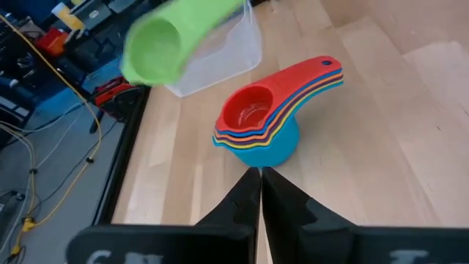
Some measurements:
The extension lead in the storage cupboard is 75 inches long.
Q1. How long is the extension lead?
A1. 75 inches

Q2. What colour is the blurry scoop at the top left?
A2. The blurry scoop is light green.

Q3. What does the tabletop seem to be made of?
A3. The tabletop seems to be made of wood.

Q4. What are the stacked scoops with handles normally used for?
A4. Measuring ingredients

